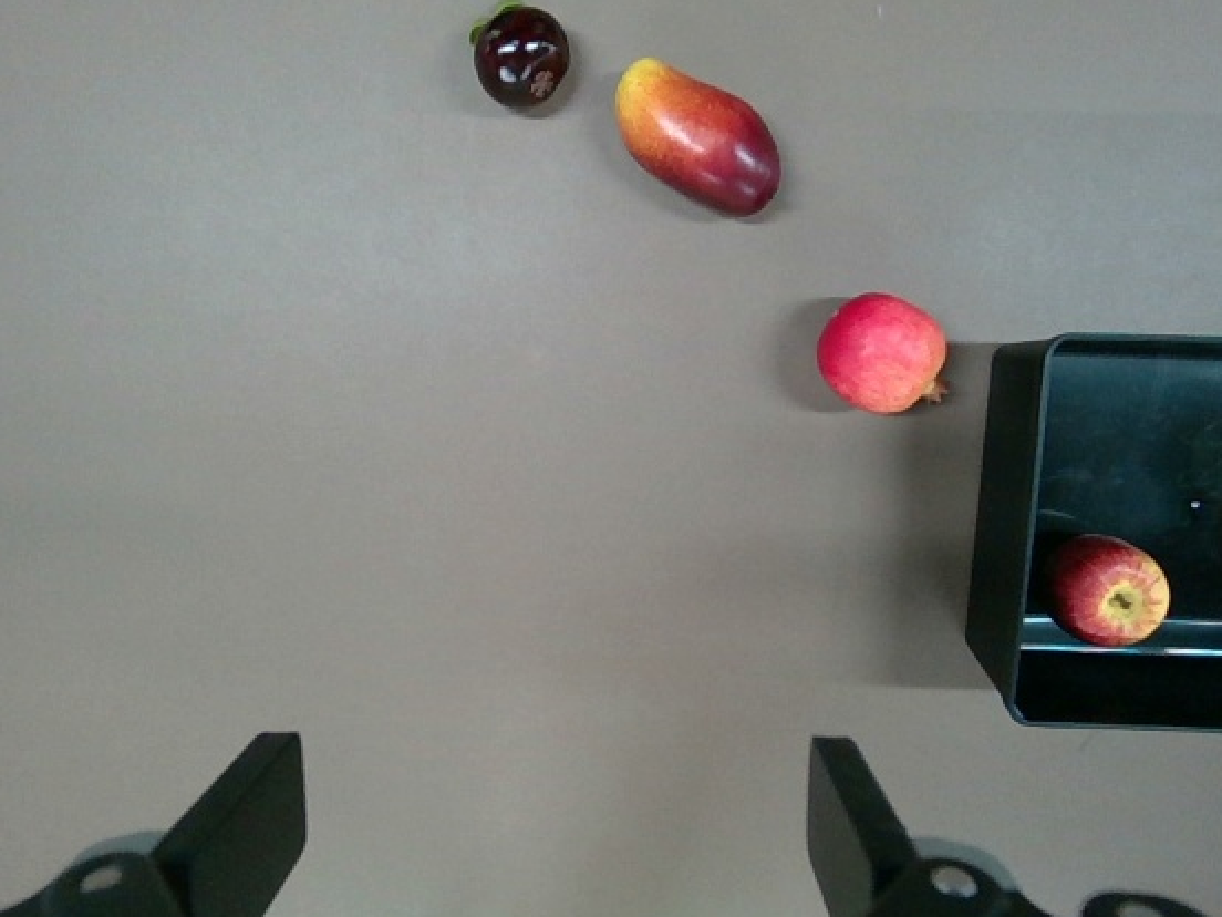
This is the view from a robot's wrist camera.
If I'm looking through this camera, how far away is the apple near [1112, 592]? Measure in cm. 55.4
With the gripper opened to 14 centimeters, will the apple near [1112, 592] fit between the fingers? Yes
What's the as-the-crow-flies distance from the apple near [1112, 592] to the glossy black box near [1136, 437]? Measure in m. 0.119
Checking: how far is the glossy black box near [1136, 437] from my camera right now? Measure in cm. 59.8
